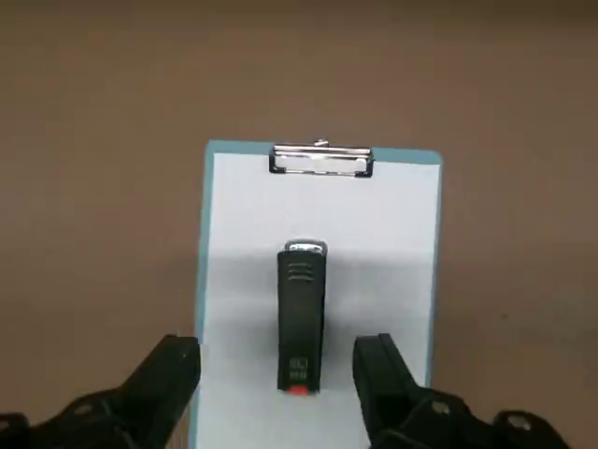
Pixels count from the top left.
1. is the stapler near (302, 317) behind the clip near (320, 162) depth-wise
nope
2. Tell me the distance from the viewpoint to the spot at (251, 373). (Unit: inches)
I'd say 13.3 in.
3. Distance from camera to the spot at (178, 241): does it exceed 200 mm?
yep
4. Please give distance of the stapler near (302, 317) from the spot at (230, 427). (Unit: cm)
That's roughly 15.5 cm.
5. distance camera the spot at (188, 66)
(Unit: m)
I'd estimate 0.347 m.
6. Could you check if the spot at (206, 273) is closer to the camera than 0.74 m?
yep
